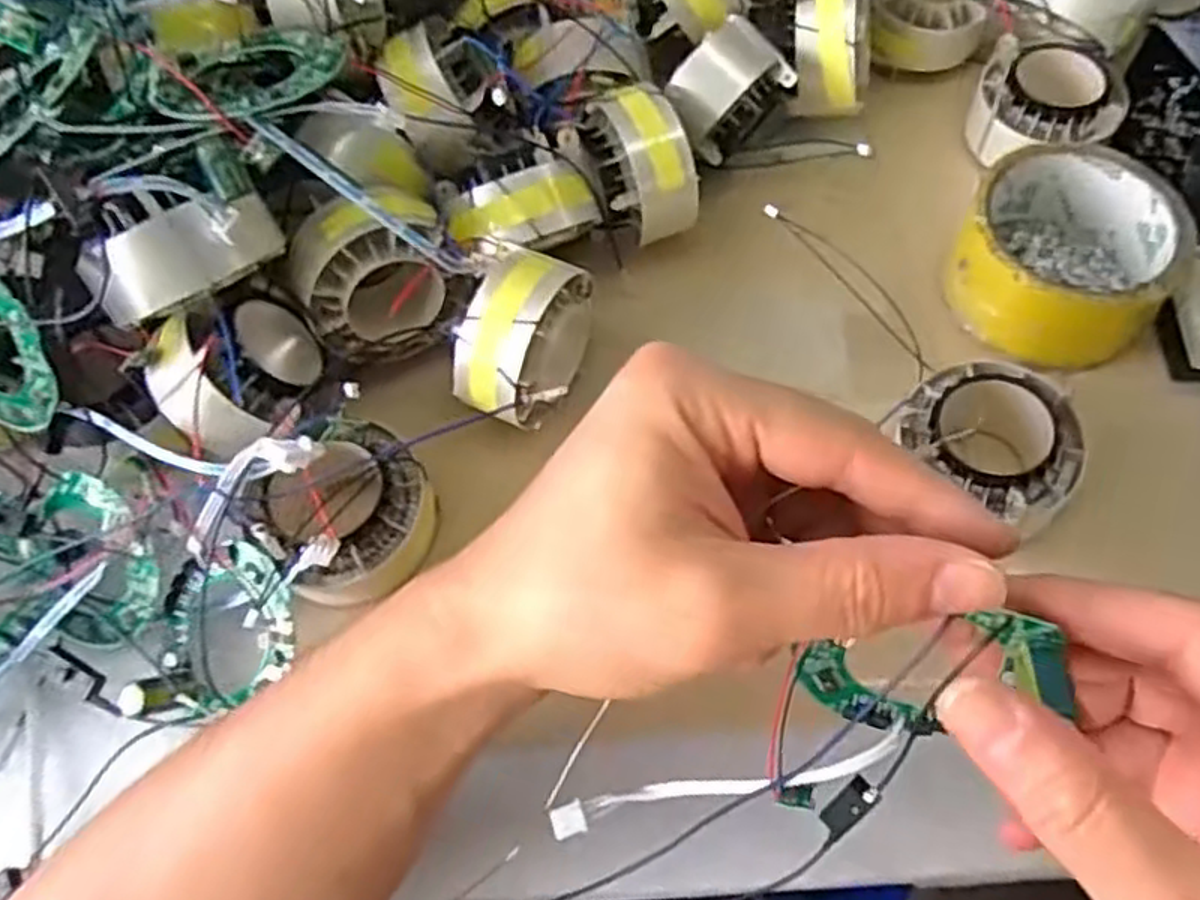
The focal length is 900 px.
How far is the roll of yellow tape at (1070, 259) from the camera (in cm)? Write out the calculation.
Opposite edges: (949, 258), (1190, 258)
Actual span: about 10.2 cm
Span in the image = 1190 - 949 = 241 px
Depth = focal length * actual span / span in the image = 900 * 10.2 / 241 = 38.1 cm
